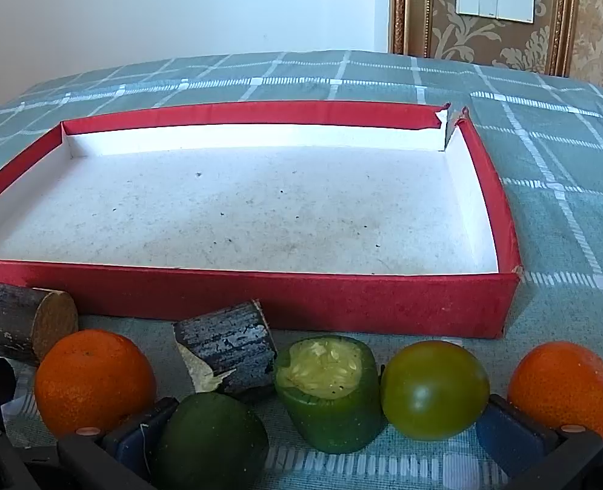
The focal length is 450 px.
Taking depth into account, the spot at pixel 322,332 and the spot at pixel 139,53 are 843 mm apart.
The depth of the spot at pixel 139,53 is 822 mm.
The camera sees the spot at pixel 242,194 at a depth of 277 mm.
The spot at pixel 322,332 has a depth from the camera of 179 mm.
